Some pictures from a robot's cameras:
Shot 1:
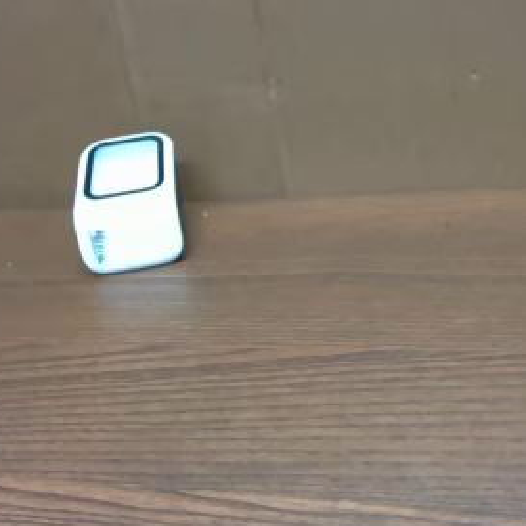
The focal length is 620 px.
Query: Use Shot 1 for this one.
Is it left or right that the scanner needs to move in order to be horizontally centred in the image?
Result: right
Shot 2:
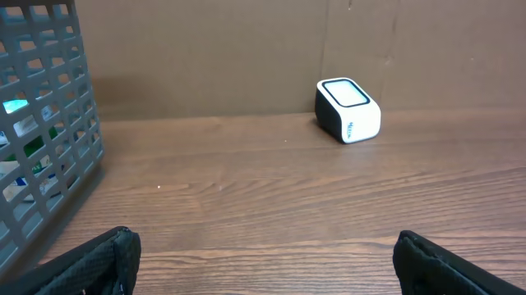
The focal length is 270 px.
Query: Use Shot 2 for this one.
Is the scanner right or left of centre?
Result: right
